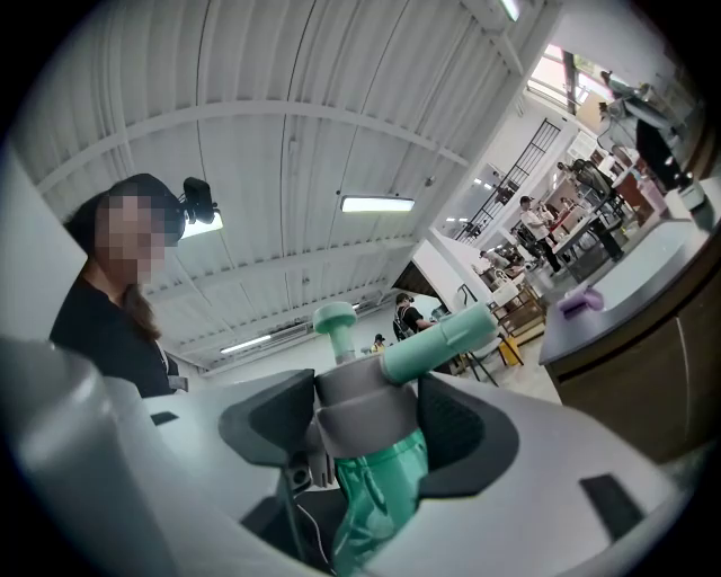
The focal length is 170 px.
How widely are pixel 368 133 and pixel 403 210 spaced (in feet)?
3.949

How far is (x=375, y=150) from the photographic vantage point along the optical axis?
1.724 meters

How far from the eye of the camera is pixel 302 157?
4.671ft

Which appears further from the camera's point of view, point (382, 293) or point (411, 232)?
point (382, 293)

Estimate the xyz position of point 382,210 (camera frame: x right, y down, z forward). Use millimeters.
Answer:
(276, -1107, 2218)

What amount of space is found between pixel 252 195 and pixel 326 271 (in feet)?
6.671

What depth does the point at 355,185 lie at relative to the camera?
205.3 centimetres

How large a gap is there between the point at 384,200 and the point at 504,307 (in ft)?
9.693

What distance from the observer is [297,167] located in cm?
149.6

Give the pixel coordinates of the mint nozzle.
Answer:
(442,336)

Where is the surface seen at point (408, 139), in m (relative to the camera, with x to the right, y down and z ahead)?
(0.546, -1.798, 1.595)

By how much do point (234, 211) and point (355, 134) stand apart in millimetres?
1550

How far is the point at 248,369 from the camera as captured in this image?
4.059 metres

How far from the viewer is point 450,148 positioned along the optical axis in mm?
2110

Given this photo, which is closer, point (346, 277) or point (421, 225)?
point (421, 225)

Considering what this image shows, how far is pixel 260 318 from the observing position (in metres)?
3.527

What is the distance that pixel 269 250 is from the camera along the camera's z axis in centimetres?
223.3

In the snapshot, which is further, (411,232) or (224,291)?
(411,232)
